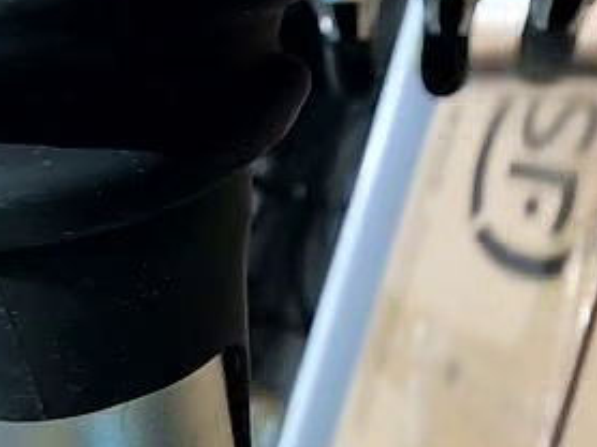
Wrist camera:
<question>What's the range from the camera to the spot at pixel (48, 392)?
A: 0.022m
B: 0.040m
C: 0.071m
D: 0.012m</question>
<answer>C</answer>
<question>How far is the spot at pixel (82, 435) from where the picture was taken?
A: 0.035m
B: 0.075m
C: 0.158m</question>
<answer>B</answer>
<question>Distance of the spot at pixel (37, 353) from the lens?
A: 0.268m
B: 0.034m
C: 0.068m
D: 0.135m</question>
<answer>C</answer>
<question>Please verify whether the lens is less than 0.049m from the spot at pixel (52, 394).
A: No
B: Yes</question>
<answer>A</answer>
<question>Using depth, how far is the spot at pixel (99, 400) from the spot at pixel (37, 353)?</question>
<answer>0.009m.</answer>
